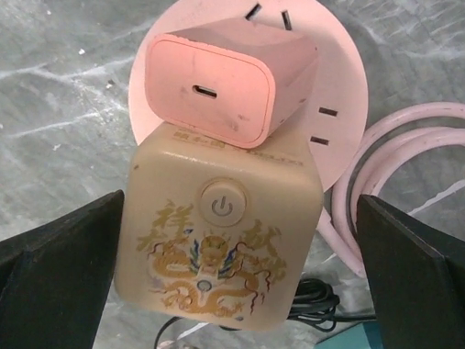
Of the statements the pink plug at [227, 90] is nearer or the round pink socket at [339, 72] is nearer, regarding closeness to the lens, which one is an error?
the round pink socket is nearer

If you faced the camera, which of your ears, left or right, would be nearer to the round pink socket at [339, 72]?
left

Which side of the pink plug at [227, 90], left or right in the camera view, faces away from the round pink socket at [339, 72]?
left

